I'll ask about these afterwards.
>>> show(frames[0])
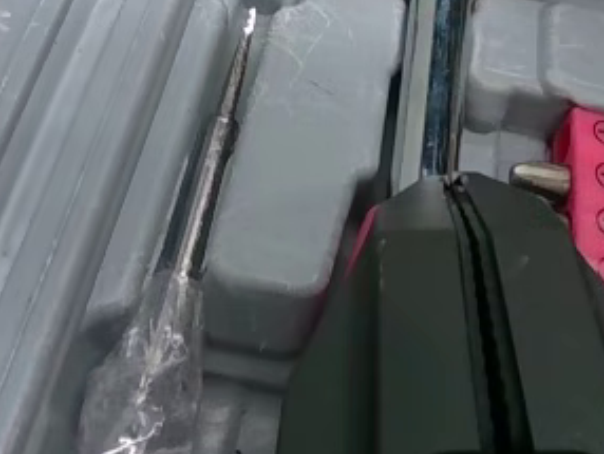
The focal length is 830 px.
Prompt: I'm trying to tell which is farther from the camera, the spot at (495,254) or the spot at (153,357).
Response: spot at (153,357)

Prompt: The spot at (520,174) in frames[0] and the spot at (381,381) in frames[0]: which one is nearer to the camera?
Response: spot at (381,381) in frames[0]

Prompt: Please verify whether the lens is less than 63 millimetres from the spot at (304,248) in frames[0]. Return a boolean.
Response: False

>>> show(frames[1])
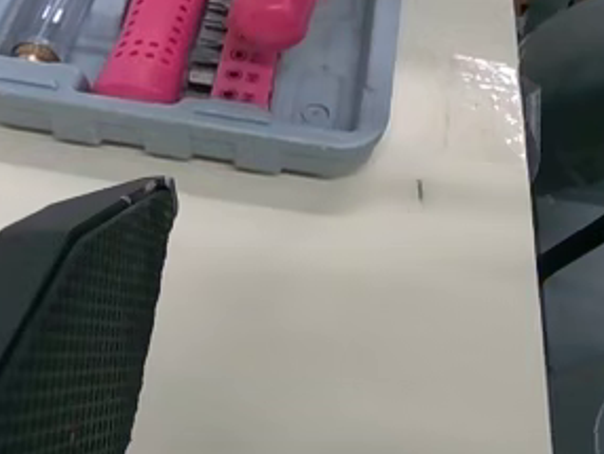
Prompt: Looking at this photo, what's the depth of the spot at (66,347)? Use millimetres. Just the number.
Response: 74

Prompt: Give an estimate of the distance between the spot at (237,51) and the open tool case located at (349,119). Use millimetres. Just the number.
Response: 38

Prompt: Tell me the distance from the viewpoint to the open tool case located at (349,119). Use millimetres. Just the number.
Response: 240

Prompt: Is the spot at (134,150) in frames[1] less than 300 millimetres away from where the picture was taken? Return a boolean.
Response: True

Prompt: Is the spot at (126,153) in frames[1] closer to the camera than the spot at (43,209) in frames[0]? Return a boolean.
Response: False

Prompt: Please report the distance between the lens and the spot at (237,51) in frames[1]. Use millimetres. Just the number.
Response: 241

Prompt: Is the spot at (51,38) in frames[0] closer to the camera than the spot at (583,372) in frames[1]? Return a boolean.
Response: True

